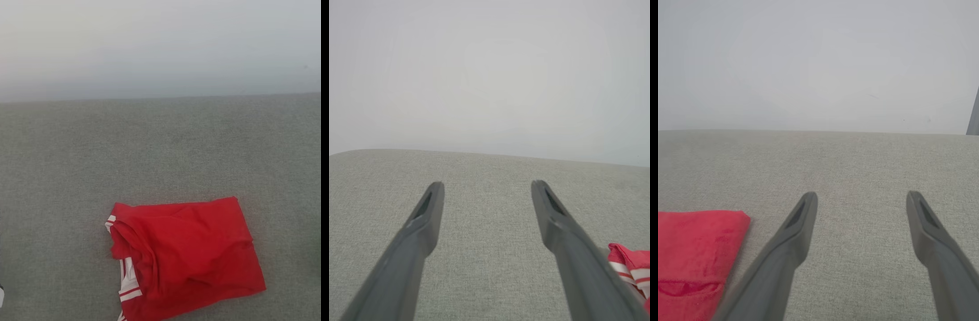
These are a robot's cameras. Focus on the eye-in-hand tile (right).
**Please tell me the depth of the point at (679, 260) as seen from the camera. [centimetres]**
Estimated at 20.8 cm.

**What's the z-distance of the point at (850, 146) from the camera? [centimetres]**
39.0 cm from the camera.

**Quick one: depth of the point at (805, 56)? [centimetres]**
Somewhere near 55.7 cm.

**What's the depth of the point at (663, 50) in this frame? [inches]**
Roughly 24.7 in.

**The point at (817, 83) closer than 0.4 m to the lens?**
No.

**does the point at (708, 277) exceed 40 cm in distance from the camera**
No.

